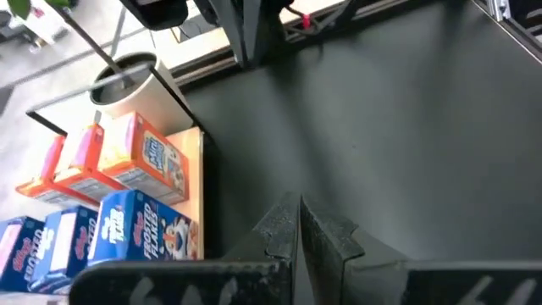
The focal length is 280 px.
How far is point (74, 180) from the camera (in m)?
0.316
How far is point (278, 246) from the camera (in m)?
0.063
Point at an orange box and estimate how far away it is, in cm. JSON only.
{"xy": [80, 177], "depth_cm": 31.3}
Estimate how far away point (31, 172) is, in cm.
32.0
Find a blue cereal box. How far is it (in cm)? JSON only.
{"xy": [146, 232], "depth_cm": 26.3}
